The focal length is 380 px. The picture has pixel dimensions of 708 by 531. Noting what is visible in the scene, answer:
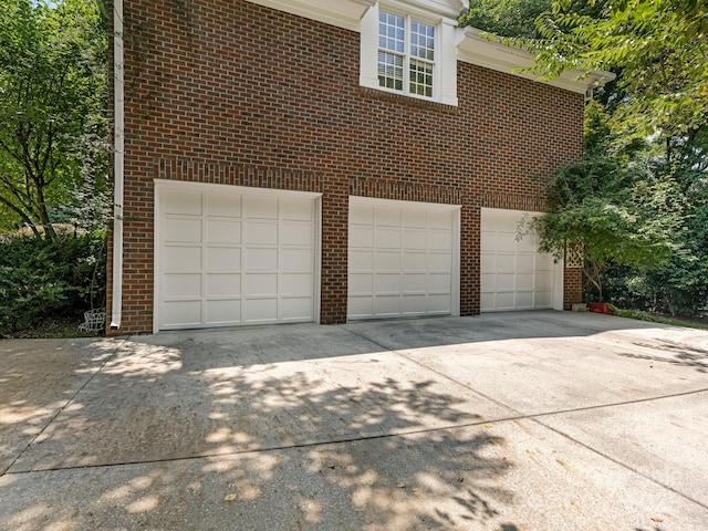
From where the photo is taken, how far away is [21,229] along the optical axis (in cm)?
825

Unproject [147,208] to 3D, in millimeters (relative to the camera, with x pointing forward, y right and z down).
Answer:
(5527, -2999, -828)

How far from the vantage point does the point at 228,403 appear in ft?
10.4

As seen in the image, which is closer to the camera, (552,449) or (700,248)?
(552,449)

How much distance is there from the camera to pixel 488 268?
8453mm

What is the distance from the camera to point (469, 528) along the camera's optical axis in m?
1.79

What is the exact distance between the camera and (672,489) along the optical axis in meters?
2.15

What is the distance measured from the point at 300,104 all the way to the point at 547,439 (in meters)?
5.90

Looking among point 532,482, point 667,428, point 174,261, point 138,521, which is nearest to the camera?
point 138,521

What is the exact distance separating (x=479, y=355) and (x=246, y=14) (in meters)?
6.23

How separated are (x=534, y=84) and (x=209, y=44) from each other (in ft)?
22.8

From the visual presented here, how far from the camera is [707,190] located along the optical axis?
381 inches

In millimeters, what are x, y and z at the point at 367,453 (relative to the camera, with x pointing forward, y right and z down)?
(2469, 90, 1217)

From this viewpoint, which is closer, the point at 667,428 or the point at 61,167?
the point at 667,428

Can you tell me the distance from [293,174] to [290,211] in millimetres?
667

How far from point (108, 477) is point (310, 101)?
235 inches

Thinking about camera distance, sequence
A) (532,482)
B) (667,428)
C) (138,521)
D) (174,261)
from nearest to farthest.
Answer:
1. (138,521)
2. (532,482)
3. (667,428)
4. (174,261)

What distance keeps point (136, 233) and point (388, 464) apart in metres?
4.88

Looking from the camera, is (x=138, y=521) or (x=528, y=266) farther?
(x=528, y=266)

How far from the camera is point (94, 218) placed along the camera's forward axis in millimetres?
5336

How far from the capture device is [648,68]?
6215 mm

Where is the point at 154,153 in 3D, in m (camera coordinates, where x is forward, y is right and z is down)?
(5.55, -2.92, -1.64)

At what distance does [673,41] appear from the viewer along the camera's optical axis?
4.73 metres
